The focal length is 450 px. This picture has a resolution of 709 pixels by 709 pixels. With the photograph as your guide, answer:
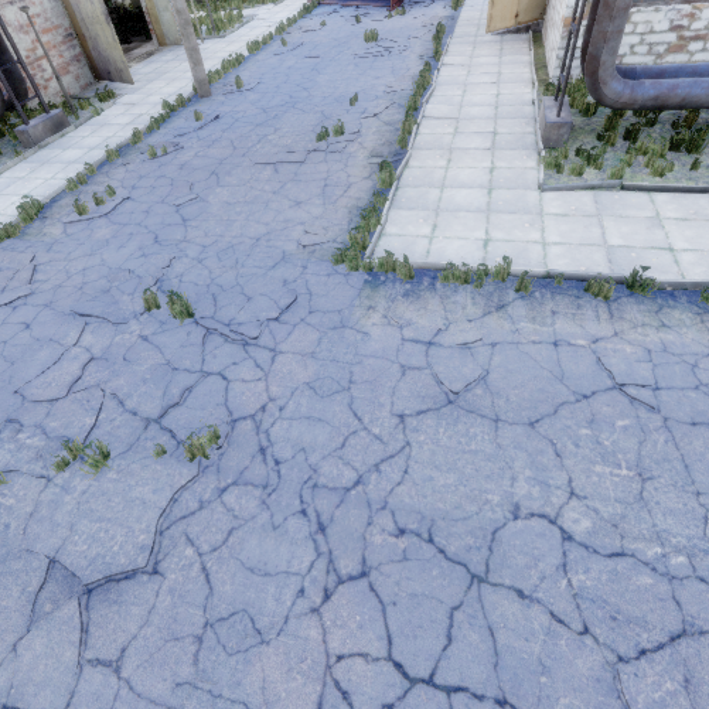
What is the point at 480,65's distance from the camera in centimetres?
1587

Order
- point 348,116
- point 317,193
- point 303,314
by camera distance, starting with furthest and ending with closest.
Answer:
point 348,116
point 317,193
point 303,314

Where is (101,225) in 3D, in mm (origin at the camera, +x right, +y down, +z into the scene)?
(-5928, -3011, 10211)

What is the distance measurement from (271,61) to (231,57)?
2624 millimetres

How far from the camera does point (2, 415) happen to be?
21.0 ft

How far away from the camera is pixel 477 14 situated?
2127 centimetres

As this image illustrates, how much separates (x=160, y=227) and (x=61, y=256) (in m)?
2.15

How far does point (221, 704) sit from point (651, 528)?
4459 mm

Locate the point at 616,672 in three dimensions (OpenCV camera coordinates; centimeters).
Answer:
(220, 269, 401)

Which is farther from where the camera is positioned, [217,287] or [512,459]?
[217,287]

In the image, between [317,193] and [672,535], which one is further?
[317,193]

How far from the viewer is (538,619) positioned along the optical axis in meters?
4.31

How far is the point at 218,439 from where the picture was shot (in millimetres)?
5813

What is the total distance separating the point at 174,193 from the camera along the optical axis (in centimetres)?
1104

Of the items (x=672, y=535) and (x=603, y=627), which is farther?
(x=672, y=535)

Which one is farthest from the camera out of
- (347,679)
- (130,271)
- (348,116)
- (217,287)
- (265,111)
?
(265,111)

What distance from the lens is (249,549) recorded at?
4.90 meters

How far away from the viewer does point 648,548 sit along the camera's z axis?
467 centimetres

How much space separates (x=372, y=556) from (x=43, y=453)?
14.9 feet

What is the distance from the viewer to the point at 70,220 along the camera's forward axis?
34.2ft

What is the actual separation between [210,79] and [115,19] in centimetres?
1278

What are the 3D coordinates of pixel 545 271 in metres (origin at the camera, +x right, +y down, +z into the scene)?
(3.11, -1.38, 7.56)

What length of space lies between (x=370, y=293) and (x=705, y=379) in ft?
15.6
